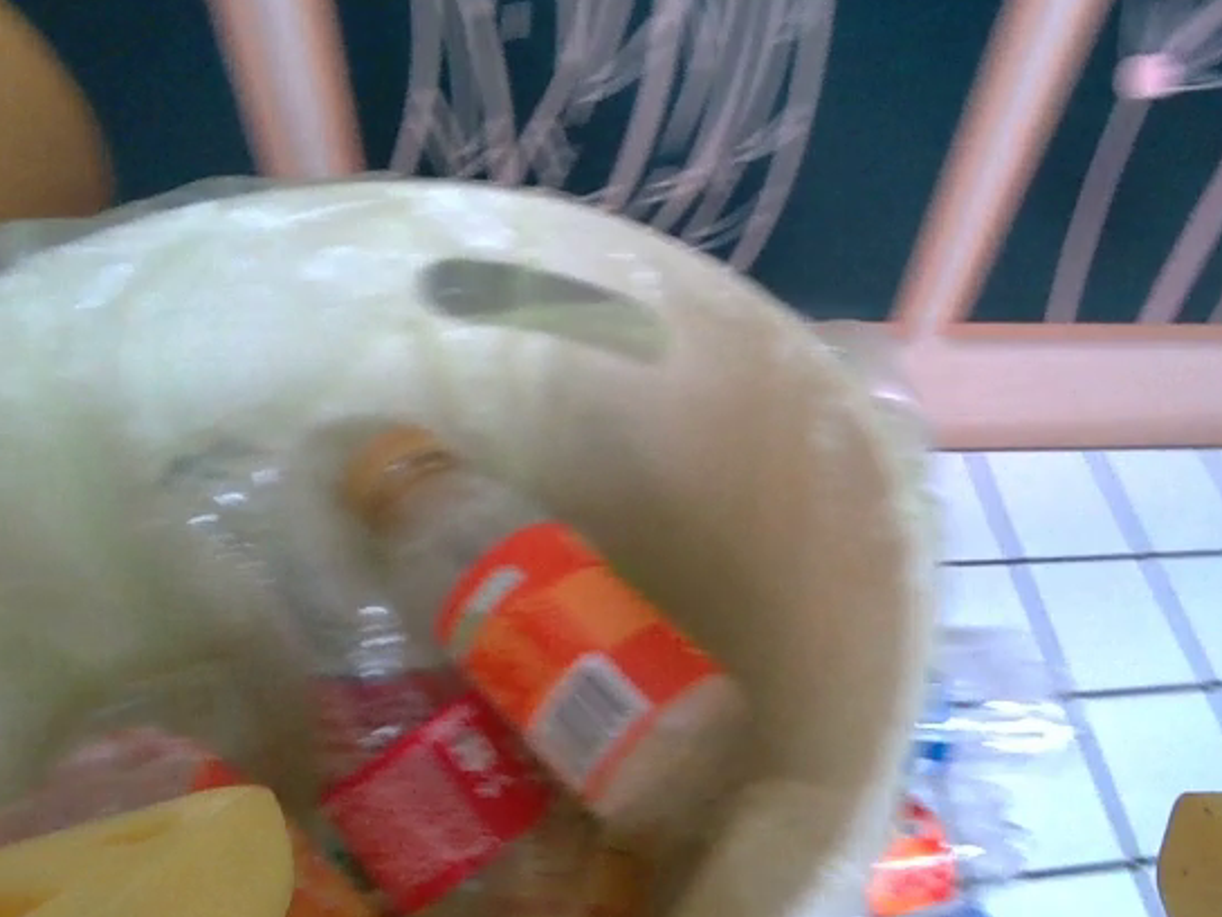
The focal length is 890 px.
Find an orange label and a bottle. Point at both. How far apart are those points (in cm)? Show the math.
Orange label: pixel (573, 657), depth ≈ 26.3 cm
Bottle: pixel (614, 697), depth ≈ 25.5 cm
Offset across the image ≈ 1.6 cm
Depth offset = 26.3 − 25.5 = 0.8 cm
Distance = √(offset across the image² + depth offset²) = √(1.6² + 0.8²) = 1.8 cm
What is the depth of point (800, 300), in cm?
53.7
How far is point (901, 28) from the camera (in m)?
0.414
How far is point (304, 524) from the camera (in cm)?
33.5
